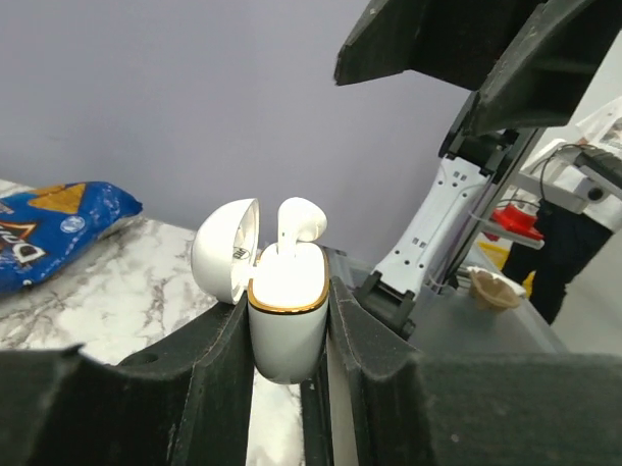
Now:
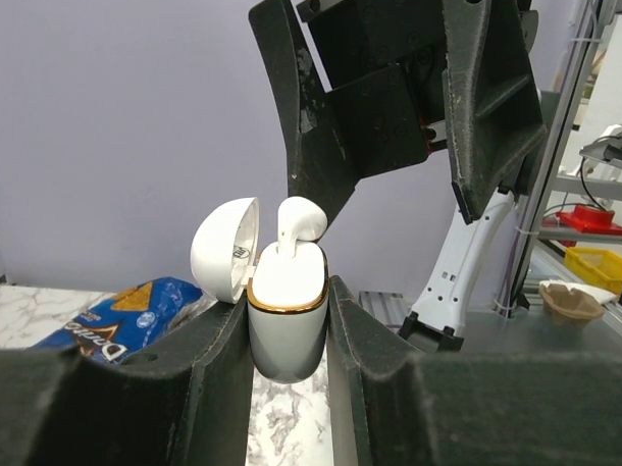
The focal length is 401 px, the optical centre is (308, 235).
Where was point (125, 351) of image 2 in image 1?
[43, 255]
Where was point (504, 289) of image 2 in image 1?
[442, 266]
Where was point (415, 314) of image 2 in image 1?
[379, 274]
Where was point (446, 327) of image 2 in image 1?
[407, 291]
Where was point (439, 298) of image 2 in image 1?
[406, 262]
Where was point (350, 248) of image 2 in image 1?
[308, 195]
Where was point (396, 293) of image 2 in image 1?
[340, 250]
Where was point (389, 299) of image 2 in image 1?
[333, 255]
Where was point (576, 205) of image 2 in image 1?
[511, 204]
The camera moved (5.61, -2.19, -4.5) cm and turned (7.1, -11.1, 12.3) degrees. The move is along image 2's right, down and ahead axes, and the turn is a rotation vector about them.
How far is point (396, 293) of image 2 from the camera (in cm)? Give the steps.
Match in image 1: (340, 250)
Lens distortion: small
With the camera's turn undone = (340, 250) rotated by (-7.1, 11.1, -12.3) degrees = (429, 285)
Parallax in x = 429 - 396 = 33 px
Pixels from centre = 429 - 308 = 121 px
Depth = (focal length * move right - pixels from centre * move ahead) / parallax = (401 * 5.61 - 121 * (-4.5)) / 33 = (2249.61 - (-544.5)) / 33 = 2794.11 / 33 = 84.7 cm
